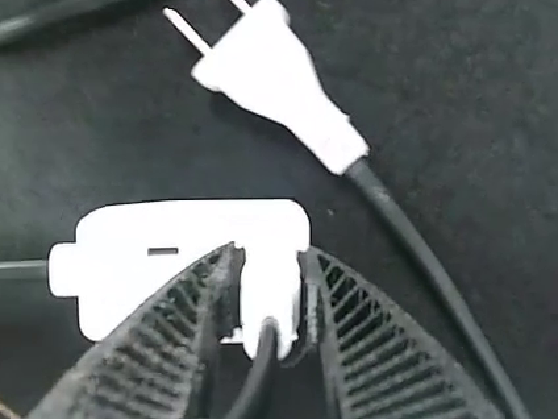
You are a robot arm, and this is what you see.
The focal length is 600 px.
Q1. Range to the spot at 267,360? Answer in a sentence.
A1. Its depth is about 4.6 inches.

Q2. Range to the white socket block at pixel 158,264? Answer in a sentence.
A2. Its depth is about 5.3 inches.

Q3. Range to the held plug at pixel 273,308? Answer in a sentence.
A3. Its depth is about 4.9 inches.

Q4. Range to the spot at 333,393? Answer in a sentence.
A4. Its depth is about 3.7 inches.

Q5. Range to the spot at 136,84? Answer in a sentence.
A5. Its depth is about 5.5 inches.

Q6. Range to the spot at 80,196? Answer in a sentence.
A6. Its depth is about 5.8 inches.

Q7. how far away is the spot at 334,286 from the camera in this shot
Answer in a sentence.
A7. I'd say 4.6 inches.

